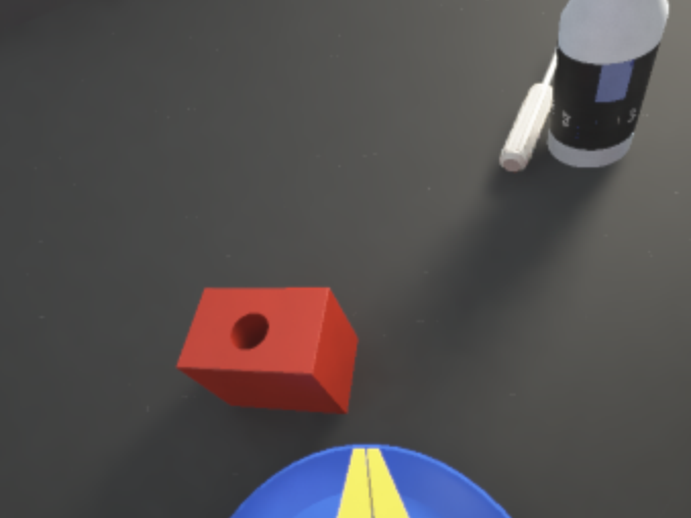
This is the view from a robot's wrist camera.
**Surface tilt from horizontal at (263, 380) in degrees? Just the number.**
89

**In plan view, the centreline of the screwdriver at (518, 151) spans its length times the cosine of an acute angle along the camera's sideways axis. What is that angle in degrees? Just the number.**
63

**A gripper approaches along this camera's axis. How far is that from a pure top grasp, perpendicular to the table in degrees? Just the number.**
39

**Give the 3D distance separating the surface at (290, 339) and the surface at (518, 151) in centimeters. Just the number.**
19

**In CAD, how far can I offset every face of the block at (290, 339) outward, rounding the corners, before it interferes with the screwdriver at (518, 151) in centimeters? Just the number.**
15

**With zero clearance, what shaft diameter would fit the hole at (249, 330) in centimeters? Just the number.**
2

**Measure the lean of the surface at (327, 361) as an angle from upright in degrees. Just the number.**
0

